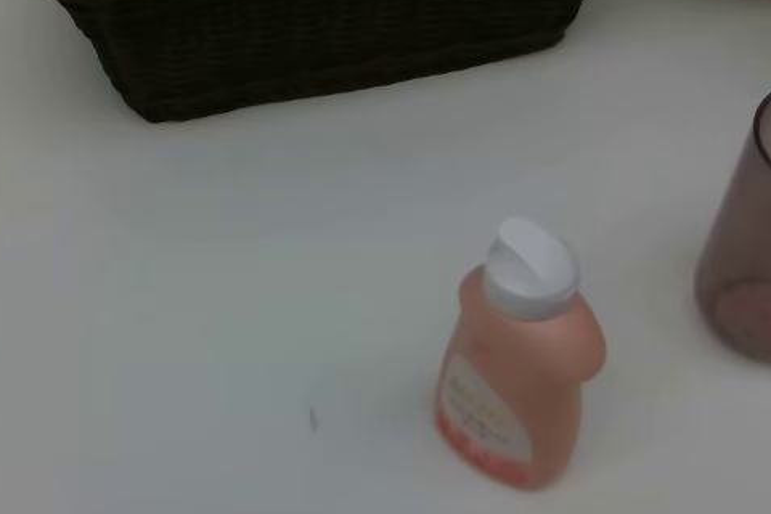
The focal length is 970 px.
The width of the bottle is 5 centimeters.
